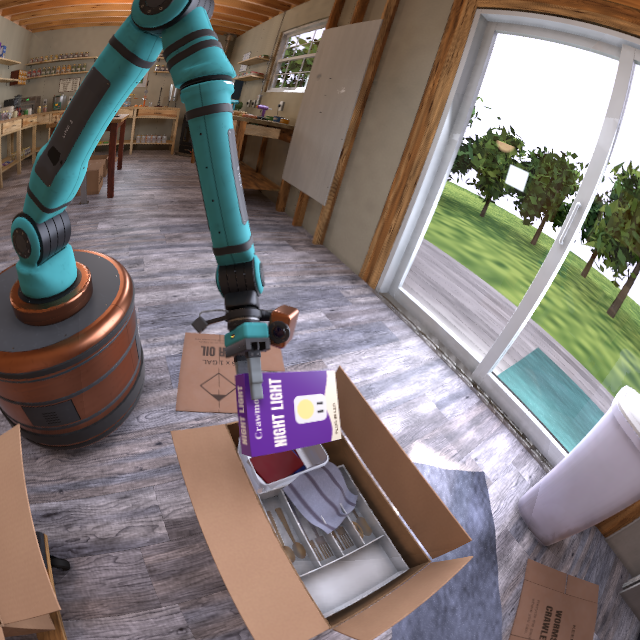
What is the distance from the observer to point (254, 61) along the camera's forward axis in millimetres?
3185

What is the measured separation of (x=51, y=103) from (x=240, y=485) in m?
6.841

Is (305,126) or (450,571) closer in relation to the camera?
(450,571)

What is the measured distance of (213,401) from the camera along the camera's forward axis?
41.62 inches

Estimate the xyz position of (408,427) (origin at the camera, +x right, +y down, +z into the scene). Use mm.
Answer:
(373, 454, 1207)

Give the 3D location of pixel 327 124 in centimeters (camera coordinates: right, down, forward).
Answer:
(6.0, -157.0, 212.6)

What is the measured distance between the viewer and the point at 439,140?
1481mm

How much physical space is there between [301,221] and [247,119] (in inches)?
43.50

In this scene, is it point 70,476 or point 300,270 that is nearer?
point 70,476

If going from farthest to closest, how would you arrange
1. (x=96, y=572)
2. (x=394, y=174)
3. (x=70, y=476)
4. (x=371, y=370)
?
1. (x=394, y=174)
2. (x=371, y=370)
3. (x=70, y=476)
4. (x=96, y=572)

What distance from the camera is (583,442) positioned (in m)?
0.745

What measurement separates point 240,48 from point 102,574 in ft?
21.621

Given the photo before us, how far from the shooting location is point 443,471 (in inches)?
41.41

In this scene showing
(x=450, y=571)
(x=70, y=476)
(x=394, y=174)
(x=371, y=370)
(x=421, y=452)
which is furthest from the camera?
(x=394, y=174)

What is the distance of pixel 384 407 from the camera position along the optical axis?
4.164 ft

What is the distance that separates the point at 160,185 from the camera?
2.972m

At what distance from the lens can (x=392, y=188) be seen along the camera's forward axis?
1.847m

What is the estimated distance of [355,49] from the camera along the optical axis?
1.698 m

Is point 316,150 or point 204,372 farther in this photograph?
point 316,150

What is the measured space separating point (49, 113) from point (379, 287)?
5.915m

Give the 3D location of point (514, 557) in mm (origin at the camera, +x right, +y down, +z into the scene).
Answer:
(739, 902, 751)

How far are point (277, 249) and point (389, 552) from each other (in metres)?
2.061

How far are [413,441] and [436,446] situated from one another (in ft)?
0.367
